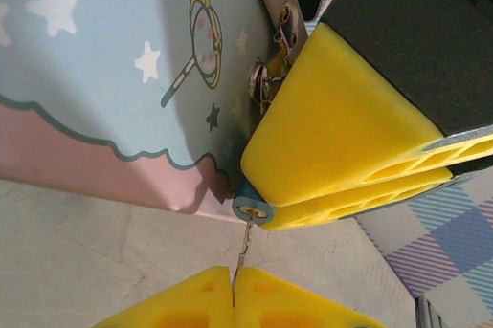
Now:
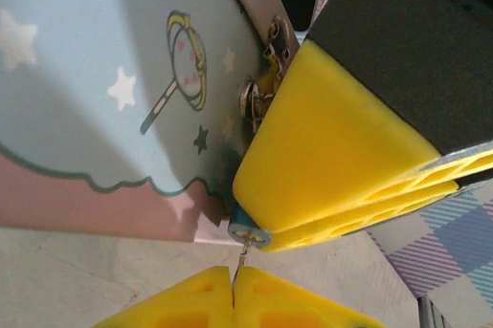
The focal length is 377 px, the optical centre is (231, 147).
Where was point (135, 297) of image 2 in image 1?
[143, 279]
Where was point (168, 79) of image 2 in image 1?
[188, 56]
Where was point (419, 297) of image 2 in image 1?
[416, 297]
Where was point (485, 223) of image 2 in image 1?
[480, 224]
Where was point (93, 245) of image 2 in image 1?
[105, 230]
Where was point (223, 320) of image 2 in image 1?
on the gripper
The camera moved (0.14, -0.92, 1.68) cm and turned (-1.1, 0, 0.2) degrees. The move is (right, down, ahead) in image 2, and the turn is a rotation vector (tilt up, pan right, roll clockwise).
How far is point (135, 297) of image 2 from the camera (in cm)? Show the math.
Match in image 1: (143, 279)
Lens distortion: small
Corrected for the turn = (143, 279) rotated by (1.1, 0, -0.2) degrees = (144, 271)
Disparity in y = 271 - 297 = -26 px
Pixels from centre = 271 - 147 = 124 px
Depth = (focal length · move down - pixels from centre · move ahead) / disparity = (377 · (-0.92) - 124 · 1.68) / (-26) = (-346.84 - 208.32) / (-26) = -555.16 / (-26) = 21.4 cm
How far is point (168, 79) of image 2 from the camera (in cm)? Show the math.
Match in image 1: (188, 56)
Lens distortion: small
Corrected for the turn = (188, 56) rotated by (1.1, 0, -0.2) degrees = (187, 48)
Disparity in y = 48 - 79 = -31 px
Pixels from centre = 48 - 147 = -99 px
Depth = (focal length · move down - pixels from centre · move ahead) / disparity = (377 · (-0.92) - (-99) · 1.68) / (-31) = (-346.84 - (-166.32)) / (-31) = -180.52 / (-31) = 5.8 cm
